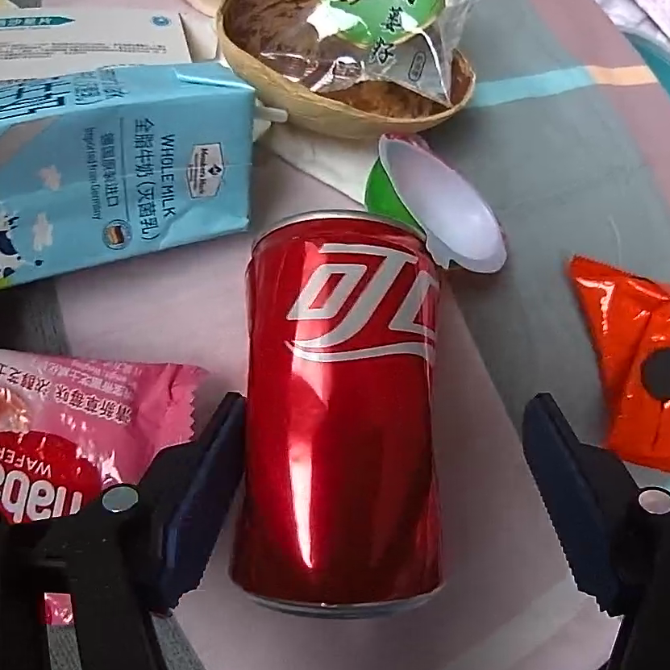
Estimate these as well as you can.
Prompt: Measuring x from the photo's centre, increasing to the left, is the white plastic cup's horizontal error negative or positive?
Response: Negative.

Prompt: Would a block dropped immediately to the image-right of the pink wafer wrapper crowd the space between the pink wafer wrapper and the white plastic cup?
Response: Yes.

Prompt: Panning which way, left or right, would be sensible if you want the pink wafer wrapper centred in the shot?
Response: Left.

